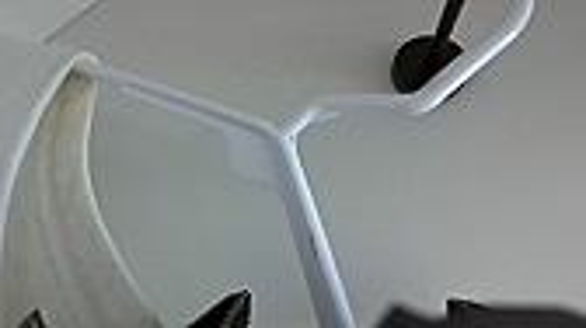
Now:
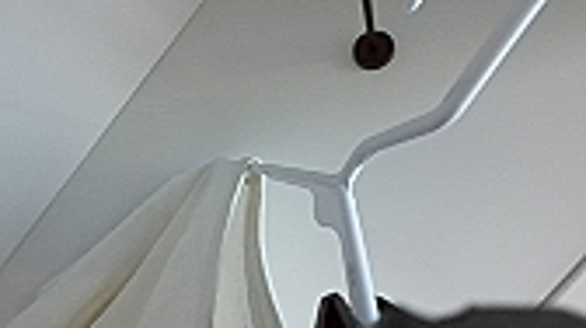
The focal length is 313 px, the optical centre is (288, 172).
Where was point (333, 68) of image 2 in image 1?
[342, 81]
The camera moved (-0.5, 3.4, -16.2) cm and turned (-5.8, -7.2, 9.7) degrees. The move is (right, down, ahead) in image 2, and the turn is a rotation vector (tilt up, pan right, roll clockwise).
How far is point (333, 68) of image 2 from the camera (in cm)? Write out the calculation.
Same point in image 1: (342, 81)
Lens distortion: small
With the camera's turn undone = (342, 81) rotated by (5.8, 7.2, -9.7) degrees = (366, 31)
Disparity in y = 31 - 68 = -37 px
Pixels from centre = 31 - 172 = -141 px
Depth = (focal length * move down - pixels from centre * move ahead) / disparity = (313 * 3.4 - (-141) * (-16.2)) / (-37) = (1064.2 - 2284.2) / (-37) = -1220 / (-37) = 33.0 cm
